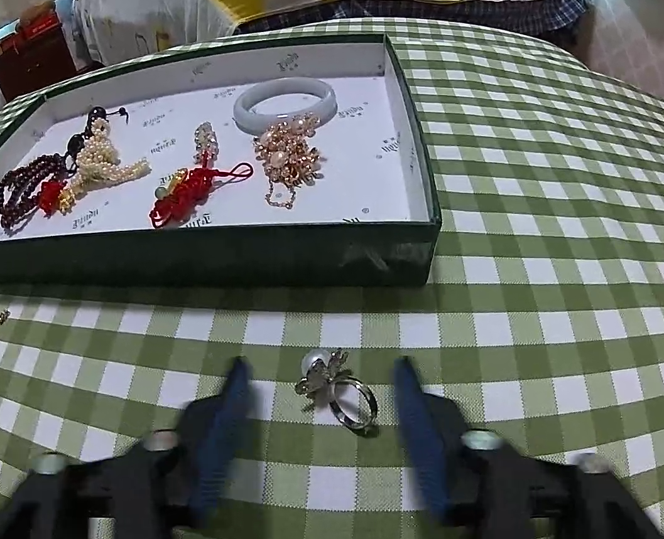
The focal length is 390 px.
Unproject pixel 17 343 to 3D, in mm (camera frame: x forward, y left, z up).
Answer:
(142, 155, -37)

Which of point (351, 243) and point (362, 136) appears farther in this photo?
point (362, 136)

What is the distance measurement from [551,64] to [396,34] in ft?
0.645

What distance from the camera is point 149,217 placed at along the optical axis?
0.612ft

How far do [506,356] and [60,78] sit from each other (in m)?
2.357

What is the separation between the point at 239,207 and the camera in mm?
187

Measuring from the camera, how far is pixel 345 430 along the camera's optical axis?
0.390ft

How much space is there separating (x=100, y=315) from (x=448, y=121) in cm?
23.1

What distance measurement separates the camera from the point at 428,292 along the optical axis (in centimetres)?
15.1

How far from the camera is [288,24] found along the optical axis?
1.722ft

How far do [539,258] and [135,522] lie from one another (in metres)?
0.175

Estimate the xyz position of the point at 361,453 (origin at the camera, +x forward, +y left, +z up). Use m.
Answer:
(0.113, -0.010, -0.058)

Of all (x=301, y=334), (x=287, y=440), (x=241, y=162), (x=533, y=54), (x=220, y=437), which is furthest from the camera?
(x=533, y=54)

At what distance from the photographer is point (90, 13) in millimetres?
1166

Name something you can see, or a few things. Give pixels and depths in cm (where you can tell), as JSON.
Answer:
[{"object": "ring", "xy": [338, 387]}, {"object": "checked tablecloth", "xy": [576, 305], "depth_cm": 14.1}, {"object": "green tray", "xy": [172, 263], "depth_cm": 14.5}]

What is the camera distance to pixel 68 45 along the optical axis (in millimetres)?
1464

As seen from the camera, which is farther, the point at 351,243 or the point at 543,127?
the point at 543,127

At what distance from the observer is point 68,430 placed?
0.117 meters
